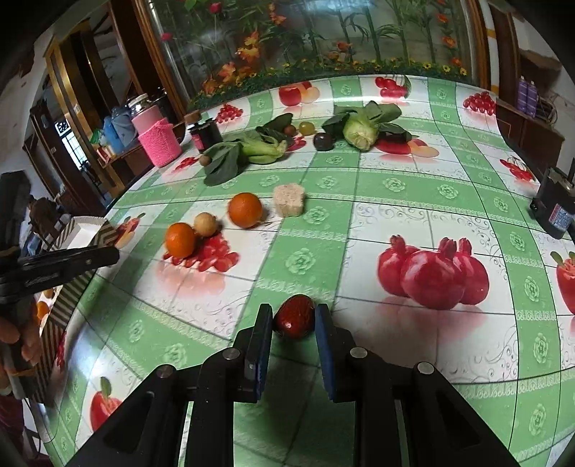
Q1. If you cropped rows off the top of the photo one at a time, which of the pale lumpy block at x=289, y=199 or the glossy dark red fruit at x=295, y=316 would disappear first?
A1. the pale lumpy block

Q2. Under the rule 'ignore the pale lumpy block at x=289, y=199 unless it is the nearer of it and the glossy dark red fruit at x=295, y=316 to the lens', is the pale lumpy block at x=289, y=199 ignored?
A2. yes

